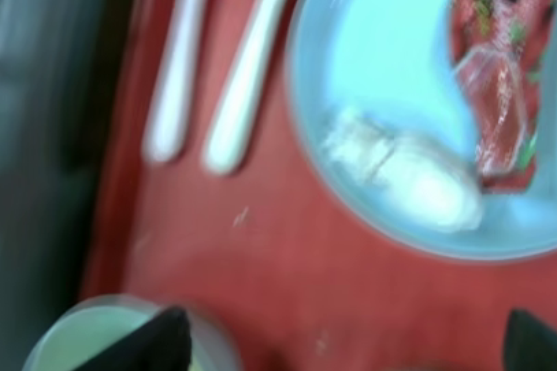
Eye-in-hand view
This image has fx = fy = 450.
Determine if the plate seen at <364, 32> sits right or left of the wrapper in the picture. Left
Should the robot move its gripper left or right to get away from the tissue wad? Left
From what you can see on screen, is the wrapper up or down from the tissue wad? Up
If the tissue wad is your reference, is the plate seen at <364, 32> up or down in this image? Up
